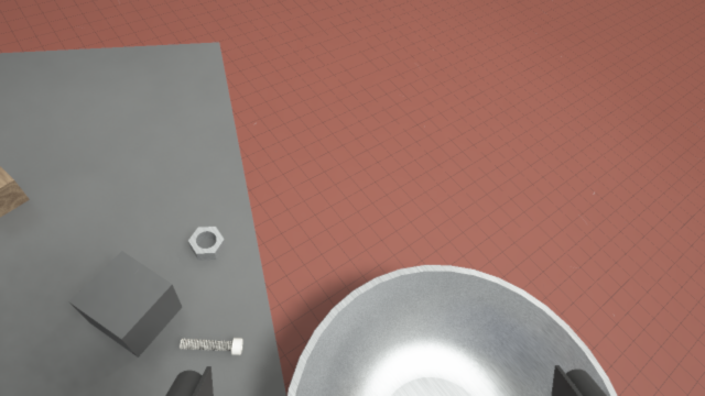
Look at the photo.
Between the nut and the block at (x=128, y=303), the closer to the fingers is the block.
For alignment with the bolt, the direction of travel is left.
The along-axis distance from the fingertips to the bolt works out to 91 mm.
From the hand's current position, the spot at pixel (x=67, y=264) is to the left.
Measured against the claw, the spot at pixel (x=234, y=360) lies left.
